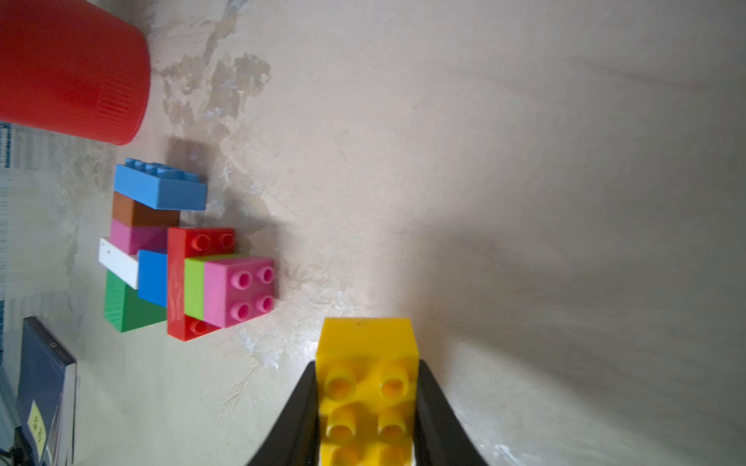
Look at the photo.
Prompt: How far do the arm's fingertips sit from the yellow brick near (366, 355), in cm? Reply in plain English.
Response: The straight-line distance between the gripper tips and the yellow brick near (366, 355) is 2.5 centimetres.

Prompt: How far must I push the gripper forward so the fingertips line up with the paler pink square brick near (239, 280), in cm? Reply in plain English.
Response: For the fingertips to be even with the paler pink square brick near (239, 280), the arm must advance 5.6 centimetres.

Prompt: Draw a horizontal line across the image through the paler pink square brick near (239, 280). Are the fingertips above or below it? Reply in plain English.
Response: The fingertips appear below the paler pink square brick near (239, 280) in the image.

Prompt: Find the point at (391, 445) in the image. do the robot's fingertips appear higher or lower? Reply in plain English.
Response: The robot's fingertips are higher in the image.

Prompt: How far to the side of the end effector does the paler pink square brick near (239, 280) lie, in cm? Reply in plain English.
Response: The sideways correction needed to align the end effector with the paler pink square brick near (239, 280) is 7.3 centimetres left.

